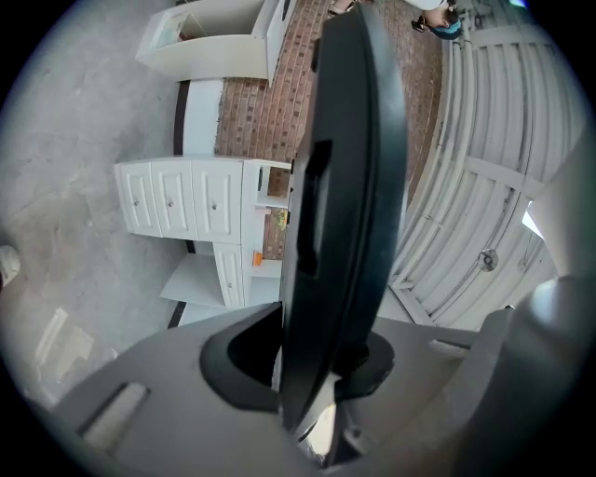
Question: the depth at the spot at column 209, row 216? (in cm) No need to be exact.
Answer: 57 cm

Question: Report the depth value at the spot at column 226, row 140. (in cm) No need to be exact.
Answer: 91 cm

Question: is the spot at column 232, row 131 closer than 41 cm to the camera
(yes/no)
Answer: no

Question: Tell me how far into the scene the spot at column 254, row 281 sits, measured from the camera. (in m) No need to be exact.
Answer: 1.24 m

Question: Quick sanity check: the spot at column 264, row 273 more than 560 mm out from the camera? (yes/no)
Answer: yes

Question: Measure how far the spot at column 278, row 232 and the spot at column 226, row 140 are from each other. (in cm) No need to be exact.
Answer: 97 cm

